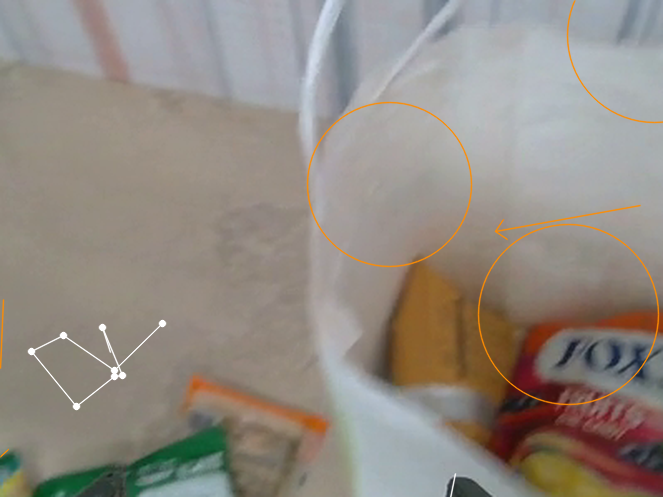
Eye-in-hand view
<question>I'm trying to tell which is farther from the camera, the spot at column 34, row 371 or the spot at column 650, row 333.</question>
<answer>The spot at column 34, row 371</answer>
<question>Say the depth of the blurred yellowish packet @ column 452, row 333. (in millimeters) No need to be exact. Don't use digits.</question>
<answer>Three hundred forty-three millimetres</answer>
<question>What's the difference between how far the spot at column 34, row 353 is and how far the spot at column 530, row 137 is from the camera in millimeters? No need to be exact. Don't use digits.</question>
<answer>Two hundred two millimetres</answer>
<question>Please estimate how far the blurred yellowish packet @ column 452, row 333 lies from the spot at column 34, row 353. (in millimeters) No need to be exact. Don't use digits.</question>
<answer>Three hundred forty-one millimetres</answer>
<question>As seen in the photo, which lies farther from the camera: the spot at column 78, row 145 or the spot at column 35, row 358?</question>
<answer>The spot at column 78, row 145</answer>
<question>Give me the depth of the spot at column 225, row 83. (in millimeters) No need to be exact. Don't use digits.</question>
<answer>Six hundred fifty millimetres</answer>
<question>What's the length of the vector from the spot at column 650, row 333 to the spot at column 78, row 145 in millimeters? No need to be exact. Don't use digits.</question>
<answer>Five hundred thirty-nine millimetres</answer>
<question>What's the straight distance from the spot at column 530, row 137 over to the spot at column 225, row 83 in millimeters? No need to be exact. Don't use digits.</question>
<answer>Four hundred seventeen millimetres</answer>
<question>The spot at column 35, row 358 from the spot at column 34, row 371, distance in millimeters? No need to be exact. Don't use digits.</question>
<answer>Twelve millimetres</answer>
